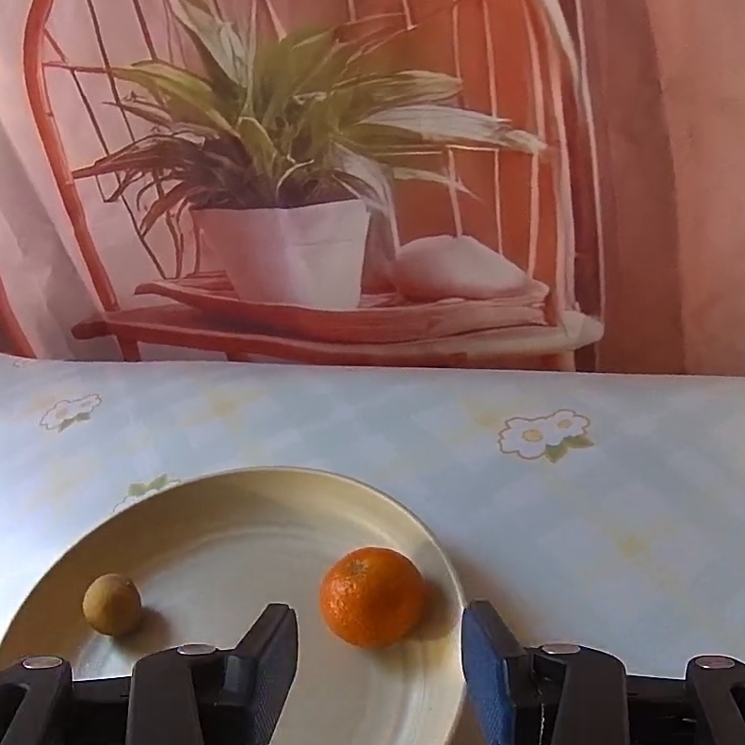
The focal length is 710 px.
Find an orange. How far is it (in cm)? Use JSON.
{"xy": [370, 591], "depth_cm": 24.6}
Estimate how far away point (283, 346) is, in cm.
55.1
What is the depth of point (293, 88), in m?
0.40
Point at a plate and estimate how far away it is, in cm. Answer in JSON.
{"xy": [213, 549], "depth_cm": 31.3}
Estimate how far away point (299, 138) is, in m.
0.42
